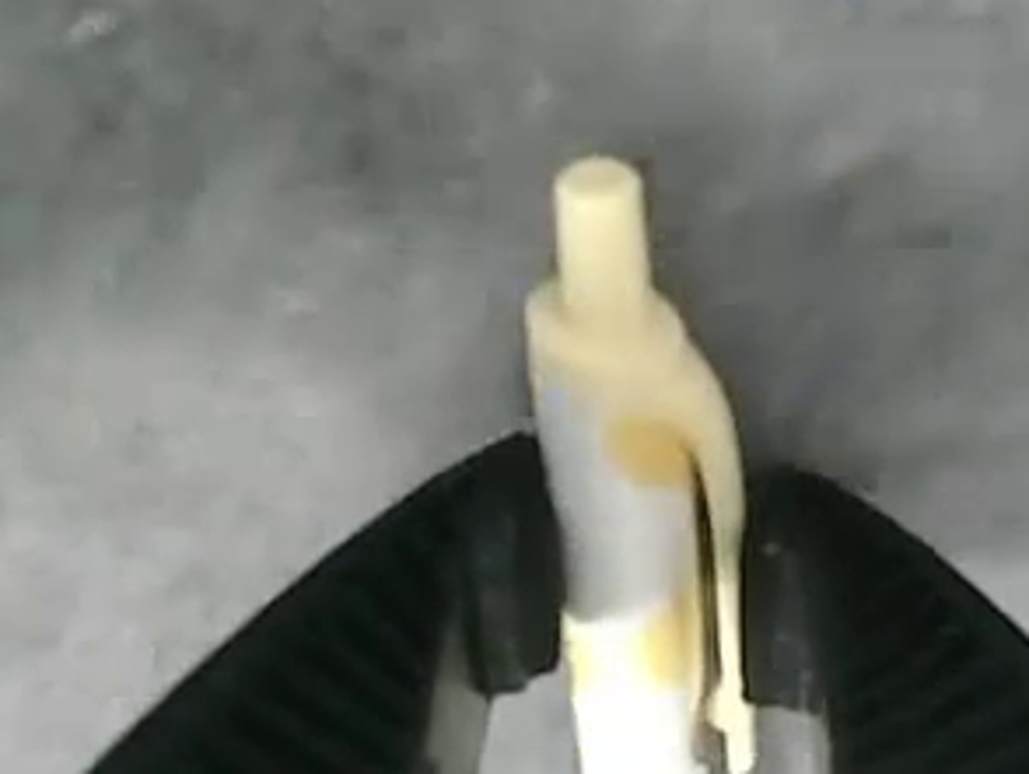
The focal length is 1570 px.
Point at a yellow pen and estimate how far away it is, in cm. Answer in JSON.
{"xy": [635, 425], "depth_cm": 11.0}
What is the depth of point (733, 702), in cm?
12.9
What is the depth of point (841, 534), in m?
0.12
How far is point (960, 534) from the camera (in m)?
0.12
